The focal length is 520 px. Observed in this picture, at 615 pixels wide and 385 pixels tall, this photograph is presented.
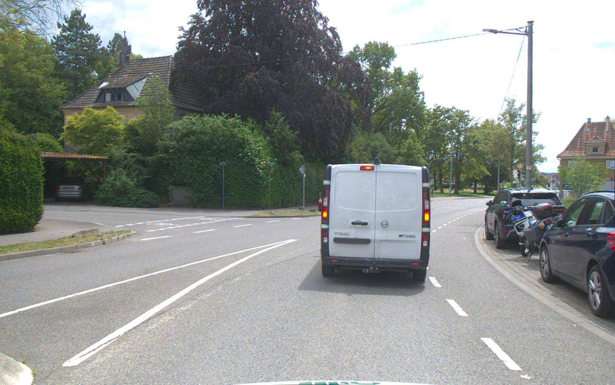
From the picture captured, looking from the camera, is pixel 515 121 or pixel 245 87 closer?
pixel 515 121

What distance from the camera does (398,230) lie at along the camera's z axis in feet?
27.0

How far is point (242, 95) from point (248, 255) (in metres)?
26.9

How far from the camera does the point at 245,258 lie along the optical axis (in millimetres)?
10962

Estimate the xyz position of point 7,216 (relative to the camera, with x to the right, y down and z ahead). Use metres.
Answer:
(-9.31, 0.79, 15.76)

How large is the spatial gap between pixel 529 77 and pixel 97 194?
23889 millimetres

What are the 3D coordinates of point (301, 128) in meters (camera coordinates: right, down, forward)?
(-0.81, -4.30, 38.30)

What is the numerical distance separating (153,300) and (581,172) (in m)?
40.2

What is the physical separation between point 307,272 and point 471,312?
3.51m

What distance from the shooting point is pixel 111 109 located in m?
33.7

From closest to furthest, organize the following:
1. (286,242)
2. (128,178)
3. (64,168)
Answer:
1. (286,242)
2. (128,178)
3. (64,168)

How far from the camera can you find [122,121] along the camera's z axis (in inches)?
1366

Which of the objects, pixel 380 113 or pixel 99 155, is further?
pixel 380 113

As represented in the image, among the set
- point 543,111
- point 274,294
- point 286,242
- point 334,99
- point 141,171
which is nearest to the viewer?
point 274,294

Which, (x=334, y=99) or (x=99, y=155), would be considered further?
(x=334, y=99)

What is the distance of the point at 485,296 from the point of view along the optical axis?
25.5 feet

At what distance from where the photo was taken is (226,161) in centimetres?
3237

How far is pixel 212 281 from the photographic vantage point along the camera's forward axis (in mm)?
8287

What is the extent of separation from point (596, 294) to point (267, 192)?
91.6 ft

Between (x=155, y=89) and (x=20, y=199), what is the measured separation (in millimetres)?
19557

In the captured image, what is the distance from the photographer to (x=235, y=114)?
39.5 metres

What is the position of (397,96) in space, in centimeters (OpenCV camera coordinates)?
(1046, -1090, 6379)

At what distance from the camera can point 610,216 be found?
673 centimetres
